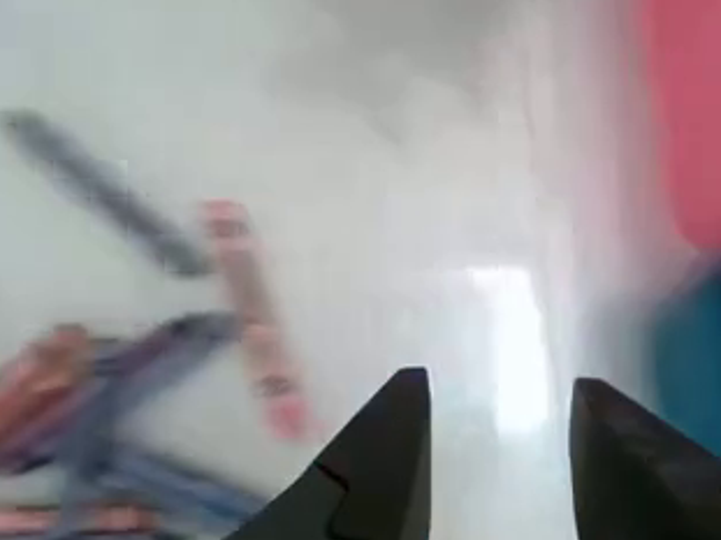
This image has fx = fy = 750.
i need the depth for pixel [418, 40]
Approx. 11.8 in

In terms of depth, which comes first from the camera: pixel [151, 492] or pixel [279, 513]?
Pixel [279, 513]

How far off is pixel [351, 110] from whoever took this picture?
Approx. 11.6 in

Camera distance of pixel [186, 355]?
Approx. 10.7 in

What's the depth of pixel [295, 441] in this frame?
Approx. 10.6 in

